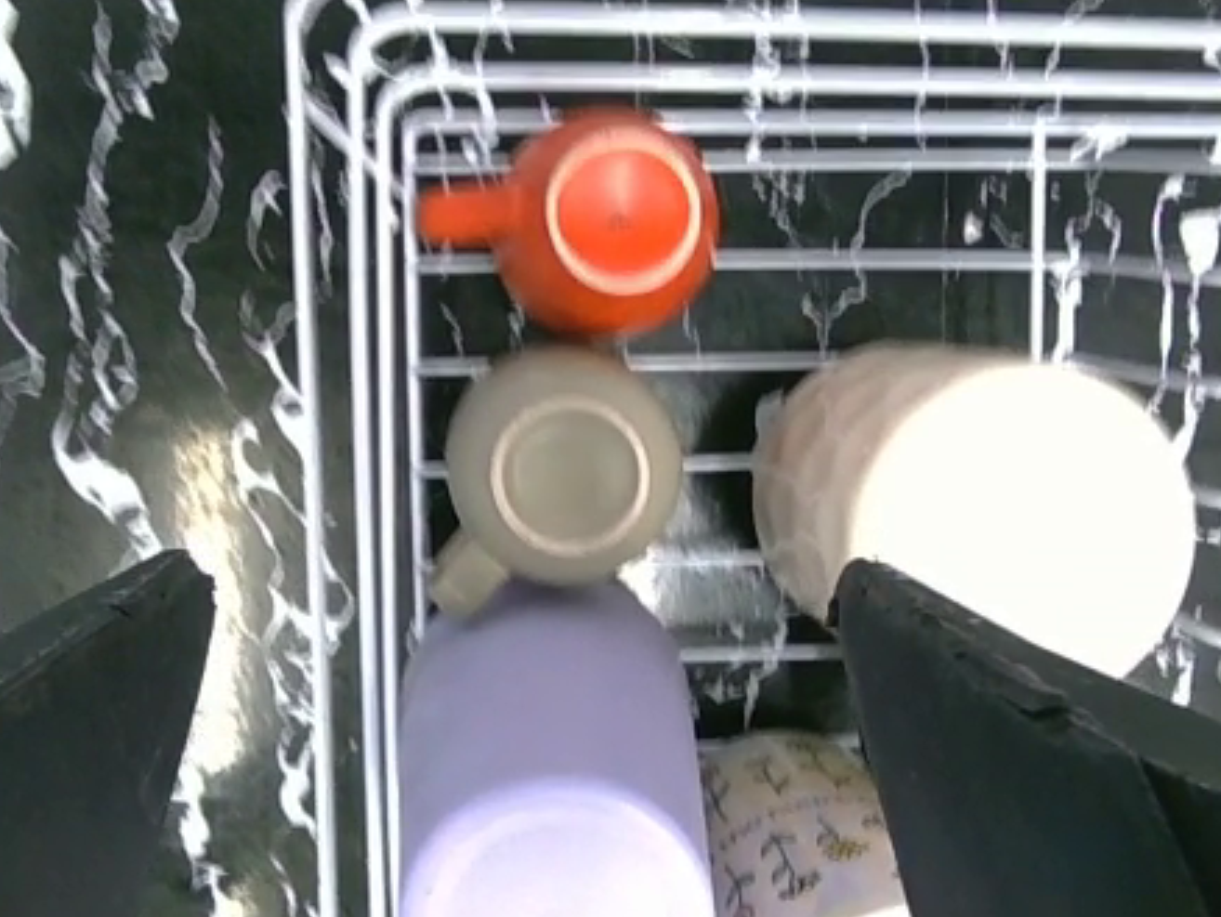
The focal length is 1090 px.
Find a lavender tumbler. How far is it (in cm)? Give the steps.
Pixel: (553, 915)
Edge pixels: (404, 824), (705, 828)
Span in pixels = sqrt((705 - 404)^2 + (828 - 824)^2) = 301 px
Physical span ≈ 6.0 cm
Distance from the camera = focal length * physical span / span in pixels = 1090 * 6.0 / 301 = 21.7 cm
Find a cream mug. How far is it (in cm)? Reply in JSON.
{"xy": [1018, 483], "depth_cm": 24.5}
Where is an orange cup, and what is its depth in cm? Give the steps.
Pixel: (597, 224)
Edge pixels: (503, 281), (703, 171)
Span in pixels = sqrt((703 - 503)^2 + (281 - 171)^2) = 228 px
Physical span ≈ 5.9 cm
Distance from the camera = focal length * physical span / span in pixels = 1090 * 5.9 / 228 = 28.2 cm
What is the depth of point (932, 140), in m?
0.353
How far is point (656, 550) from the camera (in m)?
0.352
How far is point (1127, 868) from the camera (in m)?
0.079
